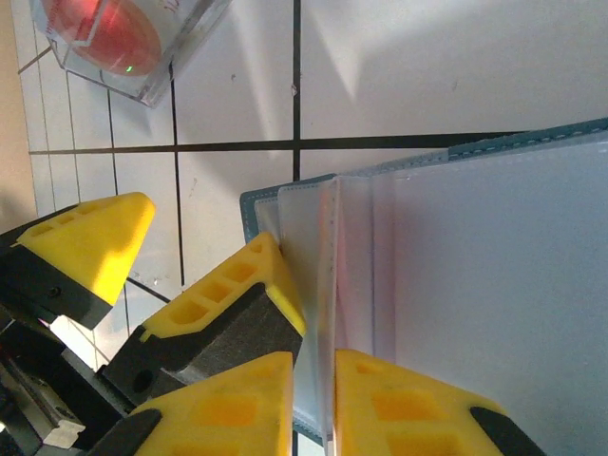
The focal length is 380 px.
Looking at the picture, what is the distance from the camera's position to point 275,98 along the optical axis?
0.155m

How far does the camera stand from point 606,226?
78 millimetres

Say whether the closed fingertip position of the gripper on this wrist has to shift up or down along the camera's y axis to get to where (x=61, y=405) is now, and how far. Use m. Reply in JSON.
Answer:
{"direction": "down", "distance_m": 0.020}

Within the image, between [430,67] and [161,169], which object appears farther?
[161,169]

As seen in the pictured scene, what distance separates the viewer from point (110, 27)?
18.2 centimetres

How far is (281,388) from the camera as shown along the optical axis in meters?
0.071

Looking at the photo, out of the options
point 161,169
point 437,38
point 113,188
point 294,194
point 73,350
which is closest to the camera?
point 437,38

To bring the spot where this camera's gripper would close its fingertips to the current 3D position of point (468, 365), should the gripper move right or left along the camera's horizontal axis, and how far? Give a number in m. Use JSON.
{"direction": "right", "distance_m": 0.043}

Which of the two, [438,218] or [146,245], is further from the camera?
[146,245]

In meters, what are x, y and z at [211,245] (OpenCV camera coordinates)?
(-0.050, 0.007, 0.204)

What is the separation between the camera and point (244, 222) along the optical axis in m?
0.177

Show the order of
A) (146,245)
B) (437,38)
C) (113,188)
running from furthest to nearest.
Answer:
(113,188) > (146,245) > (437,38)

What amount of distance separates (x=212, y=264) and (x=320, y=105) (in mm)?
109

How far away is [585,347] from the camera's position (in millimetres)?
83

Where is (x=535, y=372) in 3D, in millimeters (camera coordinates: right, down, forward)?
(57, 35, 91)

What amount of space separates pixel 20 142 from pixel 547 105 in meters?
0.674

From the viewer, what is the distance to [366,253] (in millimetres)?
119

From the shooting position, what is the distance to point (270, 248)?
0.463ft

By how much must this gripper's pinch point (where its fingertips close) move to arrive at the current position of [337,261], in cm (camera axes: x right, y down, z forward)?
(0.9, -2.5, 3.0)

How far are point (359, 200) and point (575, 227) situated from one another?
0.056m

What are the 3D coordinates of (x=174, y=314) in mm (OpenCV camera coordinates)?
(-40, 26, 116)

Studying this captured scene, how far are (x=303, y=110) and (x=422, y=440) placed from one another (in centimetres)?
11.9

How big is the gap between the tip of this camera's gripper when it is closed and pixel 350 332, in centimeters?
3.5

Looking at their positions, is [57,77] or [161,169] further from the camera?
[57,77]

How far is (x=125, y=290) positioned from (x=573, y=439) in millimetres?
303

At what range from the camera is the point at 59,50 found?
197 mm

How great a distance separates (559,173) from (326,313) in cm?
7.6
